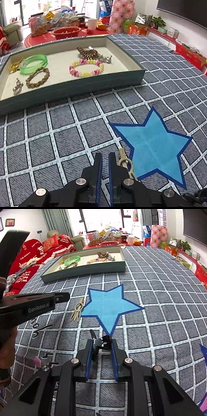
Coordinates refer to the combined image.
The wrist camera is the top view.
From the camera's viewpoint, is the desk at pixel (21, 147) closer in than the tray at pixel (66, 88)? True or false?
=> true
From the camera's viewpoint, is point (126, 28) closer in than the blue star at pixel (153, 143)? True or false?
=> false
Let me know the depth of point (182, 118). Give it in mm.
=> It's 198 mm away.
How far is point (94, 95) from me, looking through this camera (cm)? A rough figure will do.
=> I'd estimate 22 cm.
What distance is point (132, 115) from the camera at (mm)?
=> Estimated at 195 mm.
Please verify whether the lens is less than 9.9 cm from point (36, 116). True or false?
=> false
